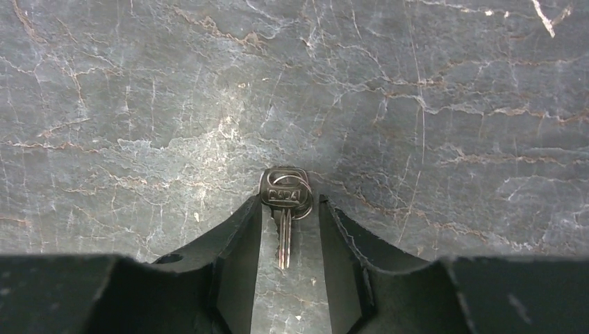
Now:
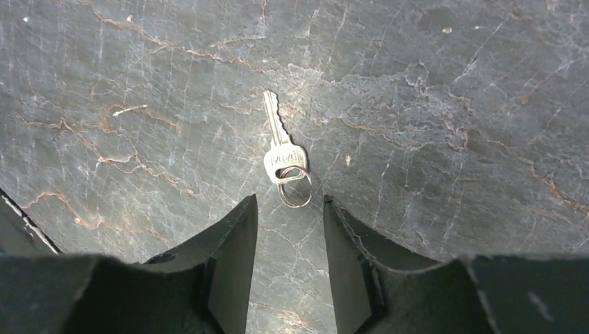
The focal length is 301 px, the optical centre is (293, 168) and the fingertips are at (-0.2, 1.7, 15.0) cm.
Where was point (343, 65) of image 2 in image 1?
[166, 131]
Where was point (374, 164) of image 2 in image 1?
[220, 215]
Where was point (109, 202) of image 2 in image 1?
out of view
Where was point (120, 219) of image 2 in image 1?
out of view
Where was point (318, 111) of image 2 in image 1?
[157, 178]
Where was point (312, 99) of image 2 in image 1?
[148, 168]
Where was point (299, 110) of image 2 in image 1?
[140, 181]
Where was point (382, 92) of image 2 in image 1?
[206, 148]
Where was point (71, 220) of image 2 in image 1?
out of view
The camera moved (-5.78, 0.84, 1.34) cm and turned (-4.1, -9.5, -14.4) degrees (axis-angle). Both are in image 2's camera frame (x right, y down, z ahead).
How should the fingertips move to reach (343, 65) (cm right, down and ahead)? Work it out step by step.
Match in image 1: (166, 131)
Lens distortion: small
With the camera's turn undone = (166, 131) rotated by (4.1, 9.5, 14.4) degrees = (235, 88)
Parallax in x = 235 - 343 = -108 px
Pixels from centre = 235 - 293 = -58 px
Depth = (focal length * move right - pixels from centre * move ahead) / parallax = (301 * (-5.78) - (-58) * 1.34) / (-108) = (-1739.78 - (-77.72)) / (-108) = -1662.06 / (-108) = 15.4 cm
Right of the camera = (x - centre x) * depth / focal length = (343 - 293) * 15.4 / 301 = 2.6 cm
Down from the camera = (y - centre y) * depth / focal length = (65 - 168) * 15.4 / 301 = -5.3 cm
Offset = (right, down, depth) - fingertips = (2.6, -5.3, 15.4) - (-0.2, 1.7, 15.0) = (2.8, -7.0, 0.4) cm
Is that point where the fingertips would close? no
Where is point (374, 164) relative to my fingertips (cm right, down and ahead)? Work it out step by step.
Match in image 1: (220, 215)
Lens distortion: small
With the camera's turn undone = (220, 215) rotated by (4.1, 9.5, 14.4) degrees = (265, 180)
Parallax in x = 265 - 374 = -109 px
Pixels from centre = 265 - 293 = -28 px
Depth = (focal length * move right - pixels from centre * move ahead) / parallax = (301 * (-5.78) - (-28) * 1.34) / (-109) = (-1739.78 - (-37.52)) / (-109) = -1702.26 / (-109) = 15.6 cm
Right of the camera = (x - centre x) * depth / focal length = (374 - 293) * 15.6 / 301 = 4.2 cm
Down from the camera = (y - centre y) * depth / focal length = (164 - 168) * 15.6 / 301 = -0.2 cm
Offset = (right, down, depth) - fingertips = (4.2, -0.2, 15.6) - (-0.2, 1.7, 15.0) = (4.4, -1.9, 0.6) cm
Is that point where the fingertips would close? no
